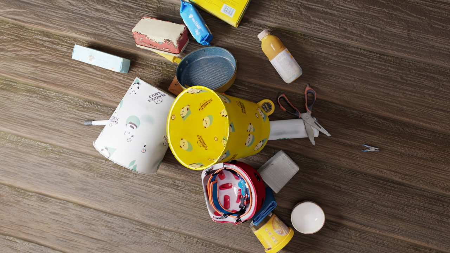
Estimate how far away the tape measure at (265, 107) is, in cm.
109.7
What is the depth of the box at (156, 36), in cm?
104.1
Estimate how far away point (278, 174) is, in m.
1.05
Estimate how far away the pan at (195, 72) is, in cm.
105.3
